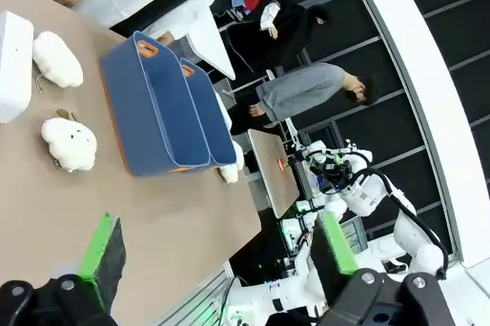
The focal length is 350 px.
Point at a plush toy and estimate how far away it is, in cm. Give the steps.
Position in the image: (72, 142)
Endpoints: (69, 120), (69, 171)
Size in pixels = 171 - 120 = 51 px
True size ≈ 7.1 cm
Distance = focal length · true size / size in pixels = 350 · 7.1 / 51 = 48.7 cm
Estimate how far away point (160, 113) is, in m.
0.800
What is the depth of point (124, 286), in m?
0.475
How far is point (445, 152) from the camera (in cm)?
392.0
